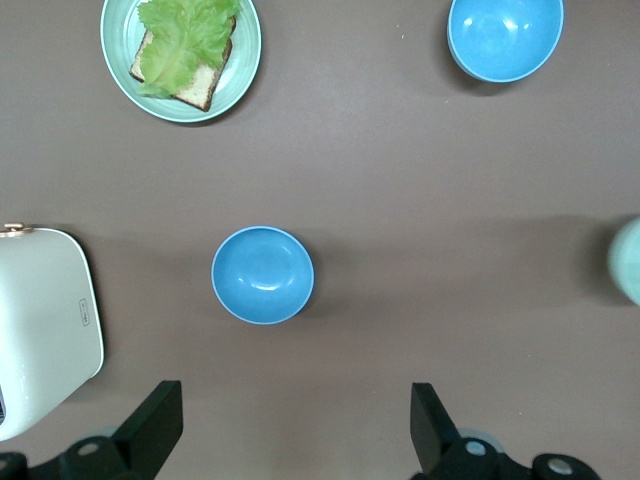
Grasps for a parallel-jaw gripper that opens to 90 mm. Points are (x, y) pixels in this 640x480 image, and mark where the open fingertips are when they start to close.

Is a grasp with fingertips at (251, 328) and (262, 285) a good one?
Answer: Yes

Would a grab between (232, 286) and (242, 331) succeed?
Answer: No

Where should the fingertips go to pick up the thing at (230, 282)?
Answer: [[253, 329], [255, 275]]

